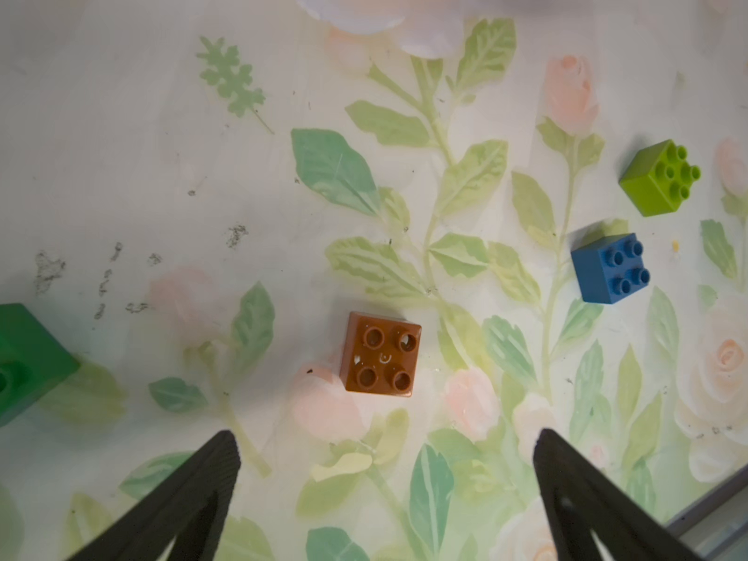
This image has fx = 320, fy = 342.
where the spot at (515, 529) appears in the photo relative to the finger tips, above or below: below
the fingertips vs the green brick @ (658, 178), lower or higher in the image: lower
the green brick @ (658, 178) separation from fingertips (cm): 22.2
